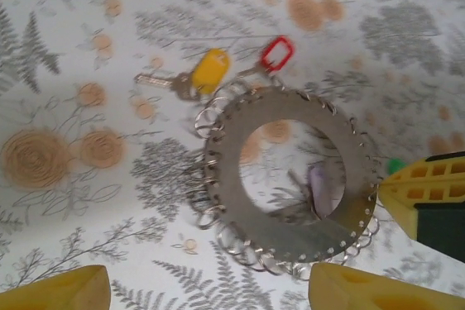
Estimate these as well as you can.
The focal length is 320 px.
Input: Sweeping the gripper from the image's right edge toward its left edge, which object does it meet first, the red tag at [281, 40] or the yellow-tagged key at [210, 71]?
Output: the red tag
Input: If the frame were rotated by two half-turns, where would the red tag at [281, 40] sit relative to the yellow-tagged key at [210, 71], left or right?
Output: right
